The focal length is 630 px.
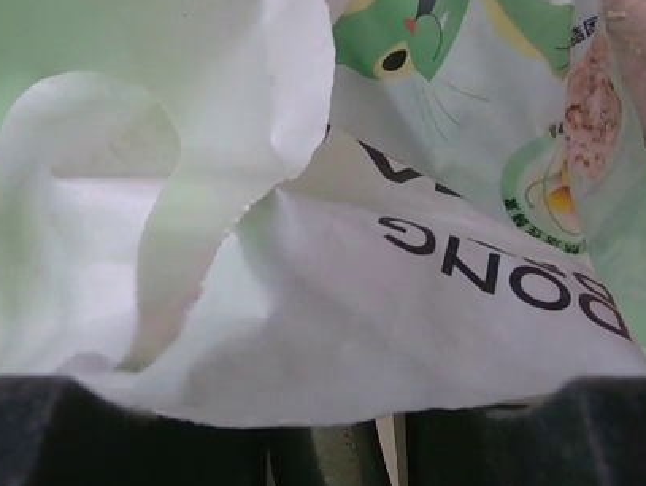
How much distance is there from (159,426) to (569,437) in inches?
1.09

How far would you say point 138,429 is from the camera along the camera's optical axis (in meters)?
0.045

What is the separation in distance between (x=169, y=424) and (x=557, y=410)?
0.087 feet

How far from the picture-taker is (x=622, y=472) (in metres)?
0.032

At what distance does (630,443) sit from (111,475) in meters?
0.033

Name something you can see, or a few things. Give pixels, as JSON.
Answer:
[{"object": "bag", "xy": [349, 285]}]

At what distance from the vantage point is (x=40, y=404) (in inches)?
1.38

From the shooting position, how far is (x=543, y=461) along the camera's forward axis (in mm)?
41

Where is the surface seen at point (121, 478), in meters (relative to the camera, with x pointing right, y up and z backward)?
(-0.014, -0.016, -0.045)

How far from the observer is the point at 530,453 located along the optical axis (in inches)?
1.75

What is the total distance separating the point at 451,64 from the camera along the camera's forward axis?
0.161 metres

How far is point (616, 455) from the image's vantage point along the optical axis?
3.2cm

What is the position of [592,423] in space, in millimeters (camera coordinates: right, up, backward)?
(15, -10, -34)

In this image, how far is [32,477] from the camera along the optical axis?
1.32 inches
